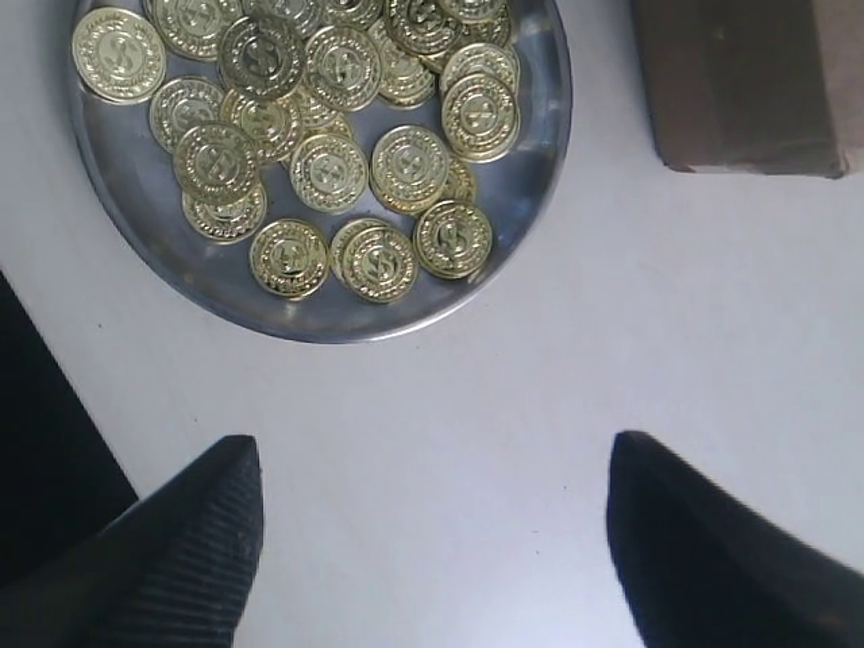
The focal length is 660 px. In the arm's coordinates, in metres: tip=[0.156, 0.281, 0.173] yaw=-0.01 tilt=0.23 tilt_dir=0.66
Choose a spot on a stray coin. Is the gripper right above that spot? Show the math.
Stray coin: at (289, 259)
Going straight down, the gripper lands at: (351, 287)
Error right in the picture ≈ -0.027 m
Error up in the picture ≈ 0.012 m
Picture right, in the arm's axes = (cos(yaw), sin(yaw)) = (cos(-0.01), sin(-0.01)) = (1.000, -0.010)
Picture up, in the arm's axes = (-sin(yaw), cos(yaw)) = (0.010, 1.000)
Move = error right · picture right + error up · picture up = -0.027 · (1.000, -0.010) + 0.012 · (0.010, 1.000) = (-0.027, 0.012) m
Target = tip + move = (0.156, 0.281) + (-0.027, 0.012) = (0.129, 0.293) m
Length of the move = √((-0.027)² + 0.012²) = 0.030 m
Lined up (within 0.02 m)? 0.030 ≥ 0.02, so no
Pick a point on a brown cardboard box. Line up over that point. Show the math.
Brown cardboard box: at (753, 81)
Going straight down, the gripper lands at: (351, 287)
Error right in the picture ≈ 0.138 m
Error up in the picture ≈ 0.086 m
Picture right, in the arm's axes = (cos(yaw), sin(yaw)) = (cos(-0.01), sin(-0.01)) = (1.000, -0.010)
Picture up, in the arm's axes = (-sin(yaw), cos(yaw)) = (0.010, 1.000)
Move = error right · picture right + error up · picture up = 0.138 · (1.000, -0.010) + 0.086 · (0.010, 1.000) = (0.139, 0.085) m
Target = tip + move = (0.156, 0.281) + (0.139, 0.085) = (0.295, 0.366) m
Length of the move = √(0.139² + 0.085²) = 0.163 m
Already lined up (within 0.02 m)? 0.163 ≥ 0.02, so no
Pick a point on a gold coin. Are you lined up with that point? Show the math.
Gold coin: at (118, 50)
Going straight down, the gripper lands at: (351, 287)
Error right in the picture ≈ -0.089 m
Error up in the picture ≈ 0.094 m
Picture right, in the arm's axes = (cos(yaw), sin(yaw)) = (cos(-0.01), sin(-0.01)) = (1.000, -0.010)
Picture up, in the arm's axes = (-sin(yaw), cos(yaw)) = (0.010, 1.000)
Move = error right · picture right + error up · picture up = -0.089 · (1.000, -0.010) + 0.094 · (0.010, 1.000) = (-0.088, 0.095) m
Target = tip + move = (0.156, 0.281) + (-0.088, 0.095) = (0.068, 0.376) m
Length of the move = √((-0.088)² + 0.095²) = 0.129 m
Lined up (within 0.02 m)? 0.129 ≥ 0.02, so no
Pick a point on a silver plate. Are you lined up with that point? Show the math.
Silver plate: at (130, 172)
Going straight down, the gripper lands at: (351, 287)
Error right in the picture ≈ -0.089 m
Error up in the picture ≈ 0.048 m
Picture right, in the arm's axes = (cos(yaw), sin(yaw)) = (cos(-0.01), sin(-0.01)) = (1.000, -0.010)
Picture up, in the arm's axes = (-sin(yaw), cos(yaw)) = (0.010, 1.000)
Move = error right · picture right + error up · picture up = -0.089 · (1.000, -0.010) + 0.048 · (0.010, 1.000) = (-0.089, 0.049) m
Target = tip + move = (0.156, 0.281) + (-0.089, 0.049) = (0.067, 0.330) m
Length of the move = √((-0.089)² + 0.049²) = 0.102 m
Lined up (within 0.02 m)? 0.102 ≥ 0.02, so no
